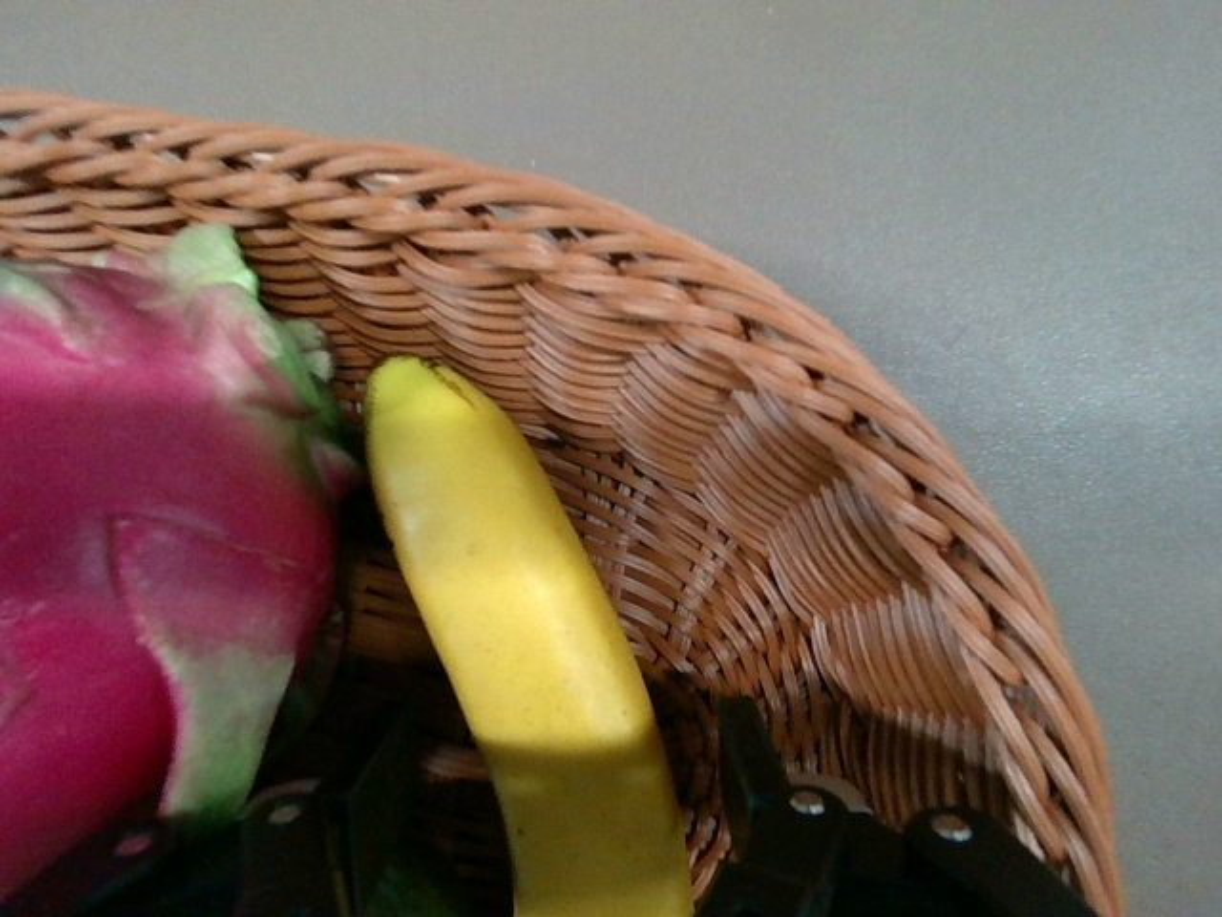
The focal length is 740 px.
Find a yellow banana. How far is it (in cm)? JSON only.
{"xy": [516, 631], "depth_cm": 13.8}
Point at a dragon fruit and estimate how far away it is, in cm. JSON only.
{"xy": [115, 574], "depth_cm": 10.6}
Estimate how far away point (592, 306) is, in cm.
12.7
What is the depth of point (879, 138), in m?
0.179
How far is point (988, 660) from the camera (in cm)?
11.3
